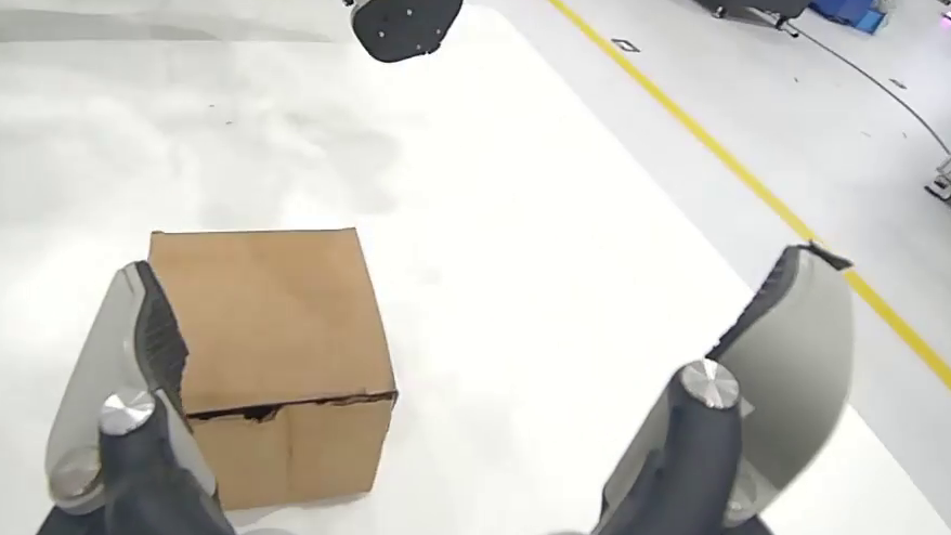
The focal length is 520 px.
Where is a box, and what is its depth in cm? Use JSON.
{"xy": [288, 394], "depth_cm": 16.0}
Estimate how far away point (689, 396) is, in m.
0.072
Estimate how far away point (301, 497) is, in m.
0.212
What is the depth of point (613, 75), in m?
2.362
